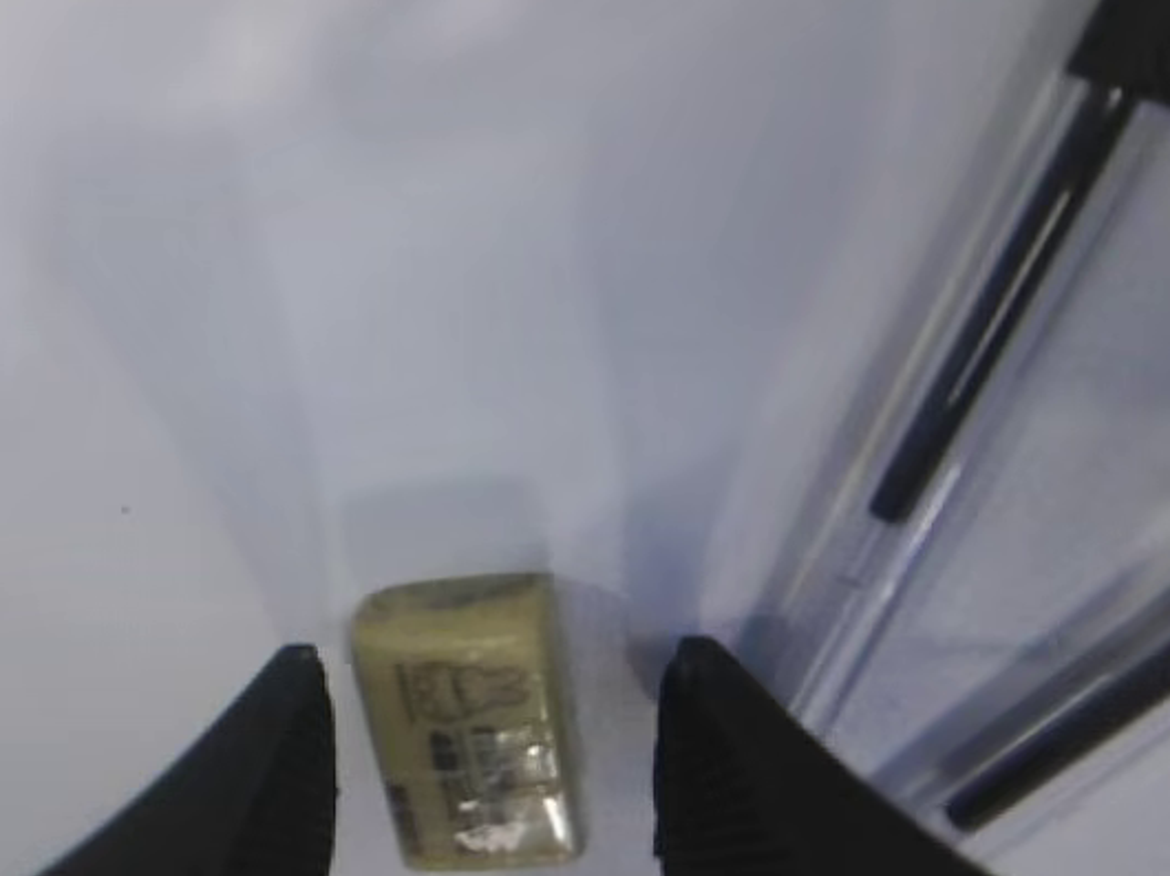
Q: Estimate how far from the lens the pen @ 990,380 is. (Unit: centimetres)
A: Roughly 10.9 cm from the viewpoint.
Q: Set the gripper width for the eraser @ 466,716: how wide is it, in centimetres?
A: The eraser @ 466,716: about 2.3 cm.
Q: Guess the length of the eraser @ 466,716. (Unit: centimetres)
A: 3.3 cm end to end.
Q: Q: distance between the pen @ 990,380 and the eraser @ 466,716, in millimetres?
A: It's about 65 mm.
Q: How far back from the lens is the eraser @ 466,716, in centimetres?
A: Depth: 11.9 cm.
